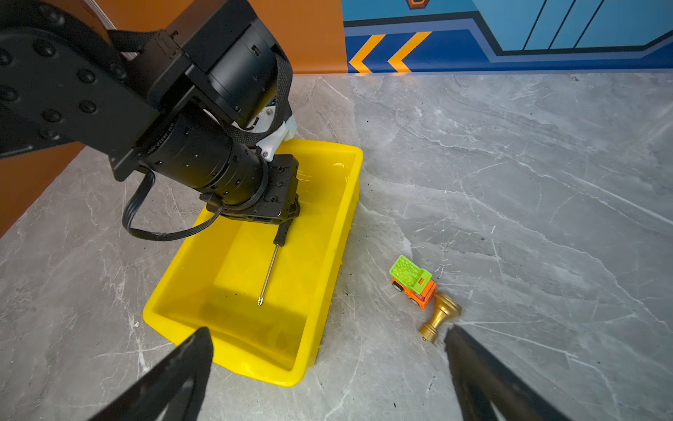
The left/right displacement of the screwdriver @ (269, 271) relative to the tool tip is 3.2 in to the left.
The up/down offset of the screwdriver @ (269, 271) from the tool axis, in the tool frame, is 4.6 in down.
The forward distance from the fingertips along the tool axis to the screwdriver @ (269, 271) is 6.9 in.
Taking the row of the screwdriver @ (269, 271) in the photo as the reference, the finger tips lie below it.
